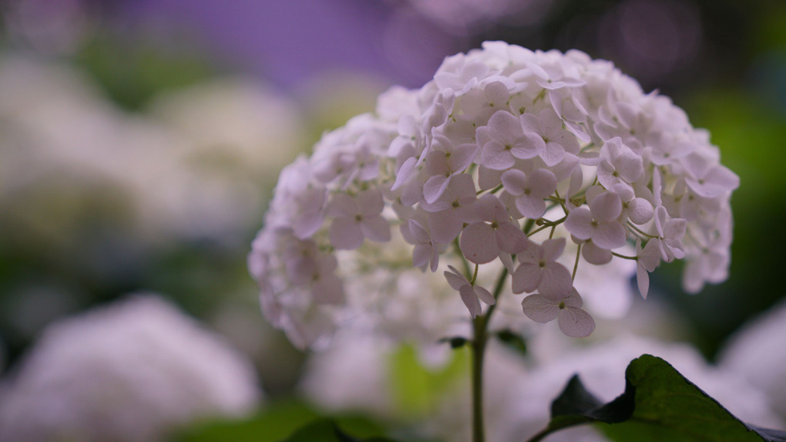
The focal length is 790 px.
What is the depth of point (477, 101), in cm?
27.7
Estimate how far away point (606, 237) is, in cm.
26.4
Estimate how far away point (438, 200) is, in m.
0.269
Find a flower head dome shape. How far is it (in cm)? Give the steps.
Location: (500, 191)
Endpoints: (260, 231), (716, 156)
Size in pixels = sqrt((716 - 260)^2 + (231 - 156)^2) = 462 px
Actual size ≈ 16.5 cm
Distance = focal length * actual size / size in pixels = 790 * 16.5 / 462 = 28.2 cm
